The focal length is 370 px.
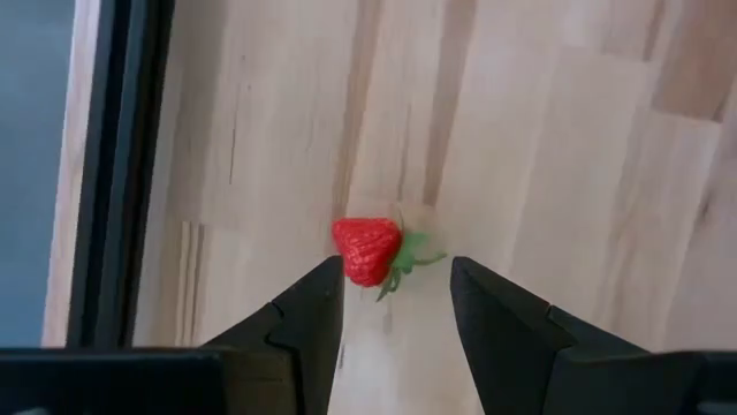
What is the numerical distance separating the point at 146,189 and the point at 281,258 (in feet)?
0.234

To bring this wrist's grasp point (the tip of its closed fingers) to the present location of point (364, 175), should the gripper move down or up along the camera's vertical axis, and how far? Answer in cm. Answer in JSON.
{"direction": "up", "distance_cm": 3.6}

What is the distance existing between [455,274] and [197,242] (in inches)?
5.25

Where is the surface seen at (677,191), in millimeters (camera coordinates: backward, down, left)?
(-183, -9, -152)

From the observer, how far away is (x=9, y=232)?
181 millimetres

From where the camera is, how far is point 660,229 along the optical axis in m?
0.185

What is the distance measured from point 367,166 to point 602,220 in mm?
120

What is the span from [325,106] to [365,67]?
0.026 meters

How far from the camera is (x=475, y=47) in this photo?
173mm

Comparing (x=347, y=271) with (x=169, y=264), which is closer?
(x=347, y=271)

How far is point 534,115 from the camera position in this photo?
177mm

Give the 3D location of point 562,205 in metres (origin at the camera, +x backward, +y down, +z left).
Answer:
(-0.183, -0.003, -0.094)

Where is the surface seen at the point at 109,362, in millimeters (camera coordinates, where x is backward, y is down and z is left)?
(-35, 14, 25)

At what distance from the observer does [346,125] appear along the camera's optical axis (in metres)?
0.176

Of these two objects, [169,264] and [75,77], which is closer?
[75,77]

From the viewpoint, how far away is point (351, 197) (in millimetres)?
180

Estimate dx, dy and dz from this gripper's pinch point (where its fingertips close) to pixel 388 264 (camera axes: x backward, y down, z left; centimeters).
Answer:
(-5.5, 0.4, 0.3)

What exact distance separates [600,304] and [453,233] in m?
0.086

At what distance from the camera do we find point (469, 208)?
7.16 inches

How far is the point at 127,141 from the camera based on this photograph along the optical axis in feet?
0.528

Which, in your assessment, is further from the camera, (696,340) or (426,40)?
(696,340)

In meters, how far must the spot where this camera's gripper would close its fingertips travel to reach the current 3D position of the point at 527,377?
0.048

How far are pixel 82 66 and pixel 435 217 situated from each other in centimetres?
16.8

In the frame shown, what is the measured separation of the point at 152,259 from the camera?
0.591 feet

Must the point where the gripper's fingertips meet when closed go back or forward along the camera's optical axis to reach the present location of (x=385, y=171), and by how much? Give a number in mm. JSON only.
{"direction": "forward", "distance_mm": 69}
